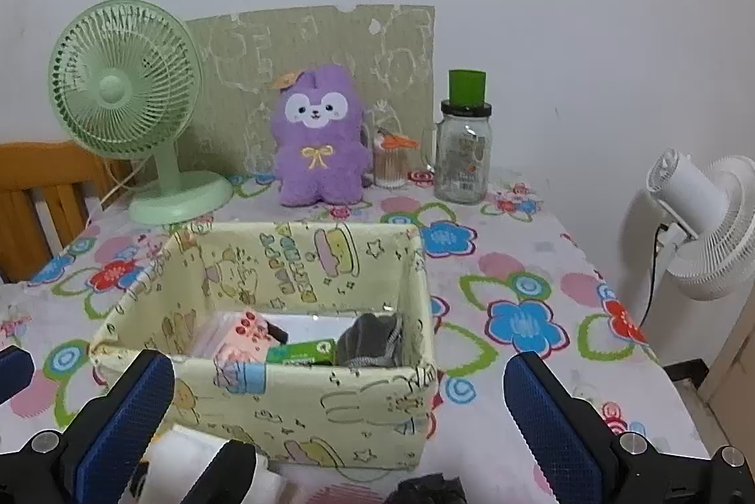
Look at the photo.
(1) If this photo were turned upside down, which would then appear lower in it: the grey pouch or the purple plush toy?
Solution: the purple plush toy
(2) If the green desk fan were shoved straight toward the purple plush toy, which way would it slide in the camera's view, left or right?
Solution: right
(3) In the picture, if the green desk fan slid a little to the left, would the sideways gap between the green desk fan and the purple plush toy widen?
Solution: yes
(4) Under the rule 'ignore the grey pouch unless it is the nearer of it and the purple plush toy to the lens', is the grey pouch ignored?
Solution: no
